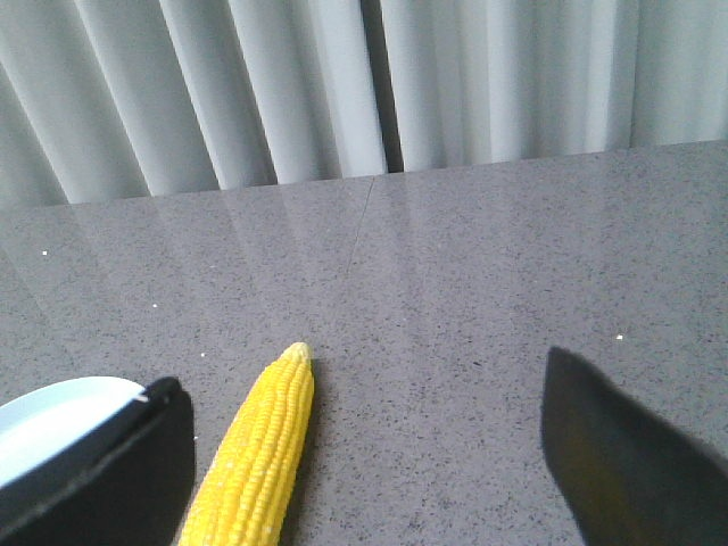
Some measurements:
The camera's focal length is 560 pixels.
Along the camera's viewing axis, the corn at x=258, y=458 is 12.8 inches out.
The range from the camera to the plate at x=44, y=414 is 17.3 inches.
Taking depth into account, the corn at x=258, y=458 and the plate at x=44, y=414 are 8.7 inches apart.
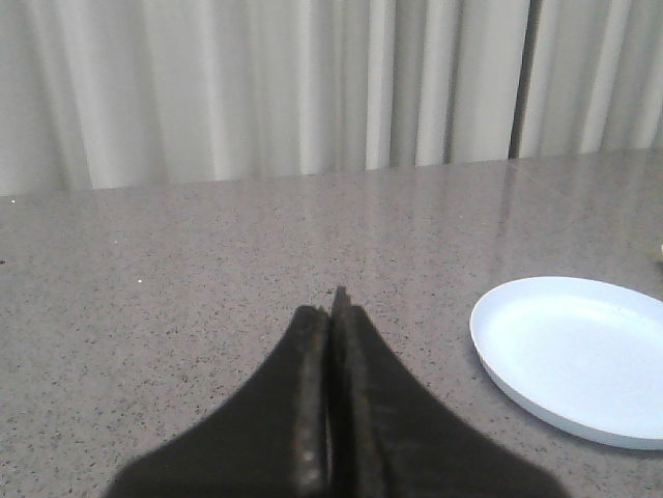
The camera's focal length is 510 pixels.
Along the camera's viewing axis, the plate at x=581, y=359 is 15.4 inches out.
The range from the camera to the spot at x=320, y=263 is 21.3 inches.
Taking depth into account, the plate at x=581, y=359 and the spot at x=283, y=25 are 22.0 inches apart.
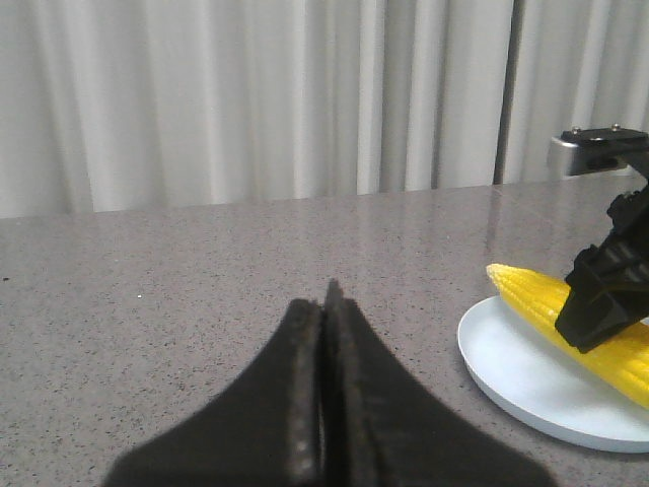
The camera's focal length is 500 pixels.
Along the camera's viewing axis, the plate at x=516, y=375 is 15.2 inches out.
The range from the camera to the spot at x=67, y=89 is 27.8 inches.
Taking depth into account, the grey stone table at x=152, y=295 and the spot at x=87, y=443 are 7.9 inches apart.
